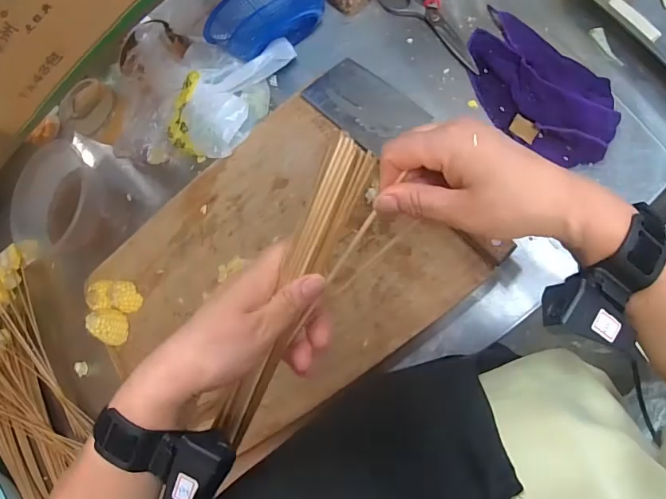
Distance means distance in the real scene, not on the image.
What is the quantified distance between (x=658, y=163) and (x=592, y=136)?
9.9 centimetres

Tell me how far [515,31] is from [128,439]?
2.007 feet

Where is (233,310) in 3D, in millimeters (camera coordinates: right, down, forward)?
(-59, 37, 289)

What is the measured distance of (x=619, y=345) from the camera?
264 millimetres

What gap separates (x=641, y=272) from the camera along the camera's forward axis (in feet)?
0.817

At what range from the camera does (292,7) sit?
56.5 centimetres

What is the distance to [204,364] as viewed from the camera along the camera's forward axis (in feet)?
0.916

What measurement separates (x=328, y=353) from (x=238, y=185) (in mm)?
239

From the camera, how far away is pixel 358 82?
59.6 cm

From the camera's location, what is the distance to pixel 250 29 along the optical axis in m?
0.556

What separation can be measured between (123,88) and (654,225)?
2.225 feet

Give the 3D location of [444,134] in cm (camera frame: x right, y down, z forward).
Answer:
(6.3, -6.3, 26.4)

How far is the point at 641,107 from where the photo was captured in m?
0.513

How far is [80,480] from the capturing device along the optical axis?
27.8 cm

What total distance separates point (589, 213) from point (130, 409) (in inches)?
11.56

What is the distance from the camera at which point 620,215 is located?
251 millimetres

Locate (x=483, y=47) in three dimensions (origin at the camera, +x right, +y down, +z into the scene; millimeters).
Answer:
(196, -256, 573)

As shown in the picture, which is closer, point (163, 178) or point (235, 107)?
point (235, 107)

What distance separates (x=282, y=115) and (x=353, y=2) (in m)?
0.201

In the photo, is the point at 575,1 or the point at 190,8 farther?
the point at 190,8
